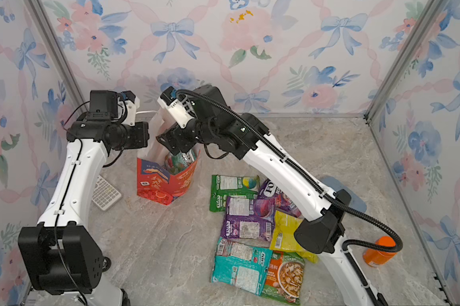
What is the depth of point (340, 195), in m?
0.557
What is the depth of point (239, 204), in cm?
93.1
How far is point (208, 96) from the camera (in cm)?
57.7
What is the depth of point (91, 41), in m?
1.011
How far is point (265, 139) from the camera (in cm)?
55.2
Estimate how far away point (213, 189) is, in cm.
99.8
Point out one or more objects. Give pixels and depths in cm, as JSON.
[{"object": "white calculator", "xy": [105, 195], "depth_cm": 98.0}]
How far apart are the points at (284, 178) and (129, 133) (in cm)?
38.2
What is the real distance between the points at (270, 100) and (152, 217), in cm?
65.4
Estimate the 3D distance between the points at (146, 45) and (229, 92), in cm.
34.9
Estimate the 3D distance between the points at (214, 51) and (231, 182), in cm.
46.5
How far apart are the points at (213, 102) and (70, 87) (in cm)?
79.0
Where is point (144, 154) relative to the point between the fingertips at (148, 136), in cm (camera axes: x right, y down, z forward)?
-0.4, 5.2, -2.2
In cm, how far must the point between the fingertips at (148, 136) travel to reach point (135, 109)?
10.9
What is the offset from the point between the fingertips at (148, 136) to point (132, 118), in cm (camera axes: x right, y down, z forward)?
-1.8, -4.2, -10.1
